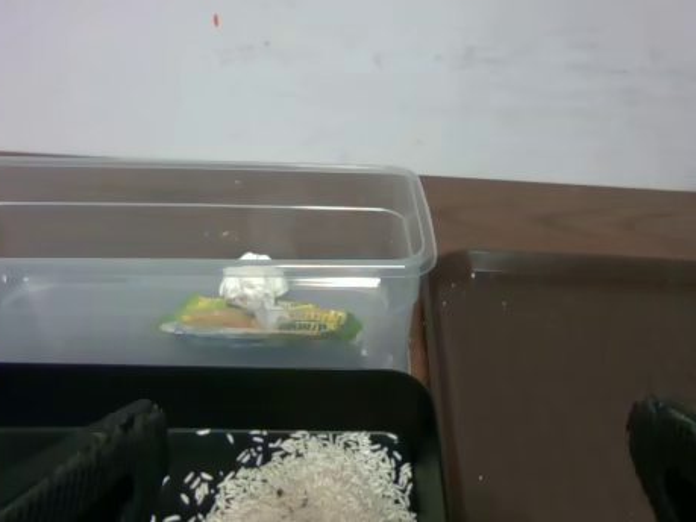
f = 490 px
Input: sideways move needed to align with the brown tray at (x=566, y=333)? [centimetres]
Output: Right: 12.8 centimeters
